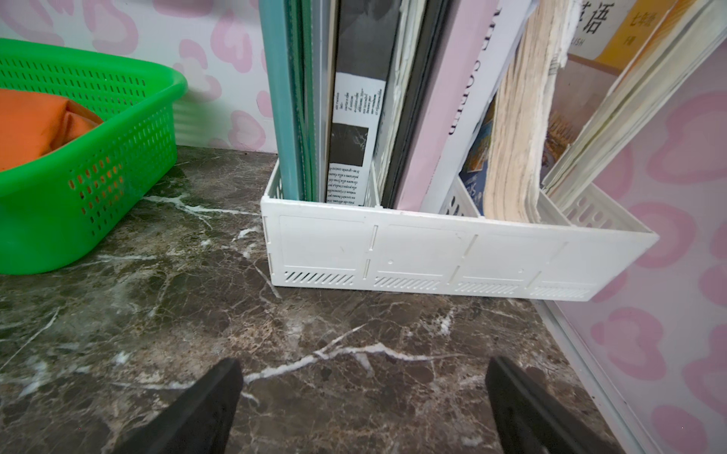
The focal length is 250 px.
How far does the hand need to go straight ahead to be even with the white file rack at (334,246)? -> 0.113 meters
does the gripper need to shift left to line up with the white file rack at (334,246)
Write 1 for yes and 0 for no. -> 1
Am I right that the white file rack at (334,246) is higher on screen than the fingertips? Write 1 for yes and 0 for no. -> 1
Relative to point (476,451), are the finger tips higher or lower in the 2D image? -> higher
